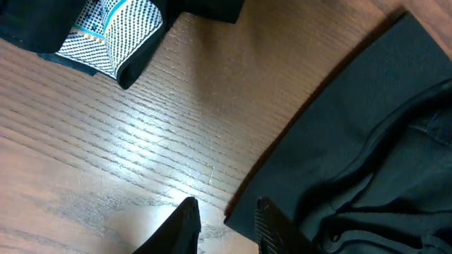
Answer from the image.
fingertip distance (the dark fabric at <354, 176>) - 14 cm.
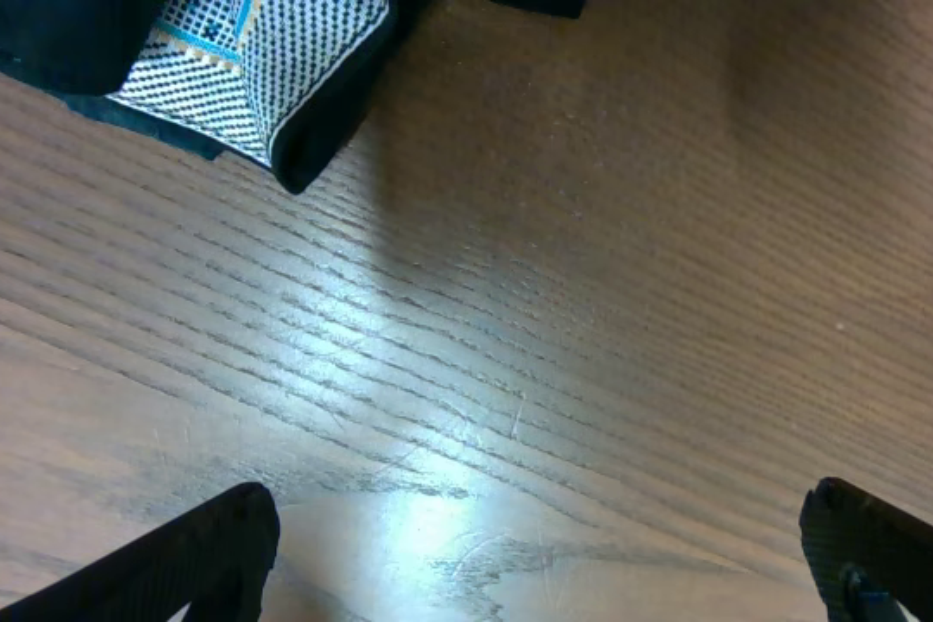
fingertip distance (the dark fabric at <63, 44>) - 11 cm.
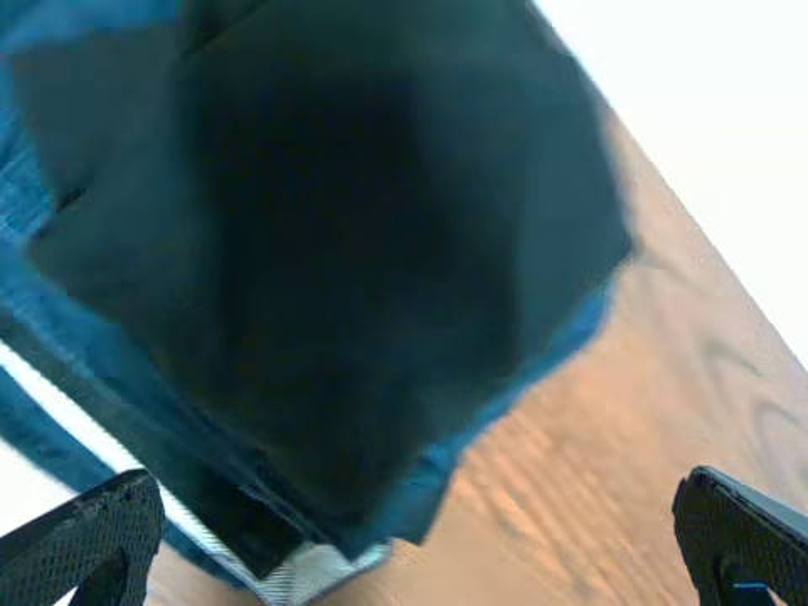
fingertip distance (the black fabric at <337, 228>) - 11 cm.
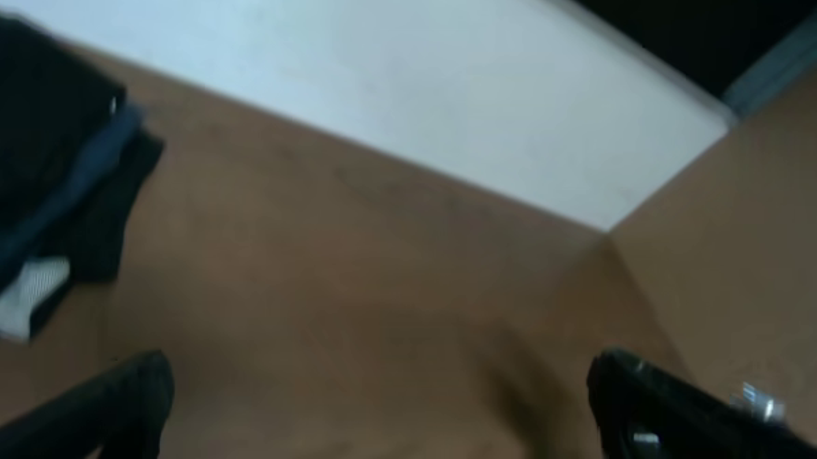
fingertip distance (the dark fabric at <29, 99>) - 43 cm.
